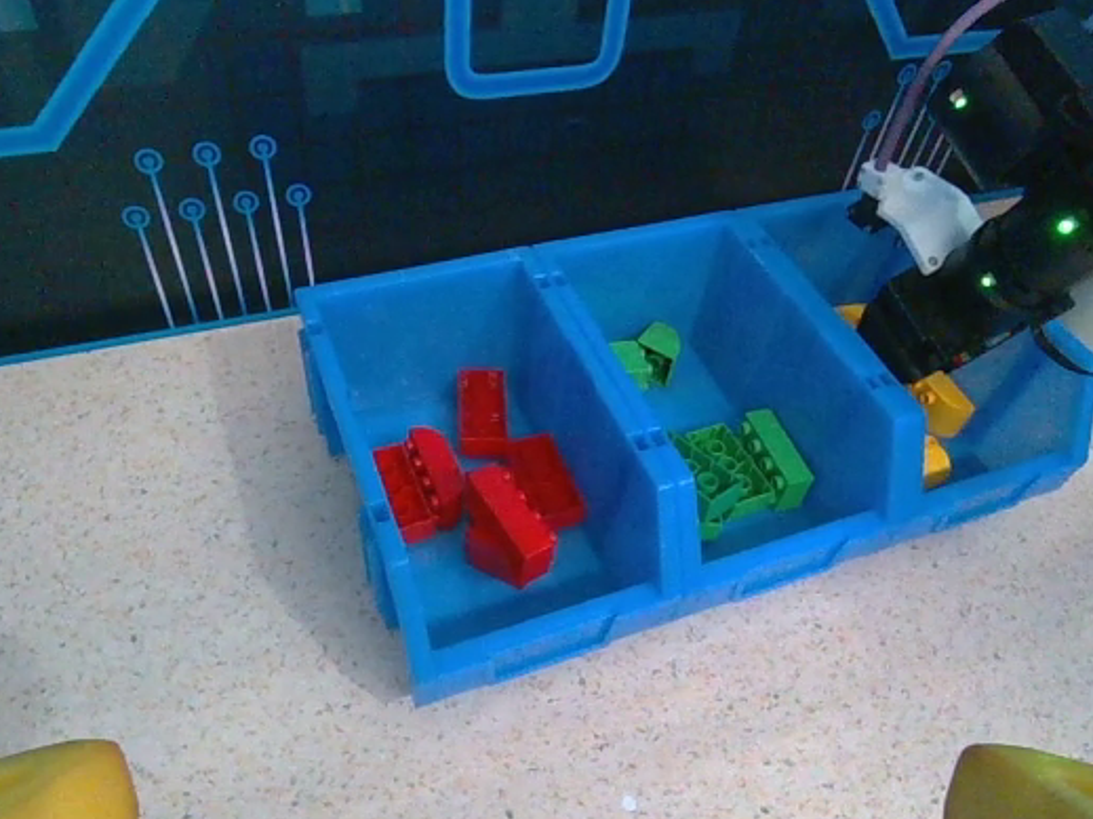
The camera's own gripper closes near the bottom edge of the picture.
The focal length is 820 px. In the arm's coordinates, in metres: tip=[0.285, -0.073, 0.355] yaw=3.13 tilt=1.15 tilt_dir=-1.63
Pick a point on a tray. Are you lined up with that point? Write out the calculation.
Tray: pixel (548, 626)
Spot straight below the gripper: below the picture
Offset right in the picture ≈ 0.034 m
Offset up in the picture ≈ 0.181 m
Picture right, in the arm's axes = (cos(yaw), sin(yaw)) = (cos(3.13), sin(3.13)) = (-1.000, 0.012)
Picture up, in the arm's axes = (-sin(yaw), cos(yaw)) = (-0.012, -1.000)
Move = offset right * picture right + offset up * picture up = 0.034 * (-1.000, 0.012) + 0.181 * (-0.012, -1.000) = (-0.036, -0.181) m
New position = tip + move = (0.285, -0.073) + (-0.036, -0.181) = (0.249, -0.254) m
Distance to move = sqrt((-0.036)^2 + (-0.181)^2) = 0.185 m
Lined up (within 0.02 m)? 0.185 >= 0.02, so no
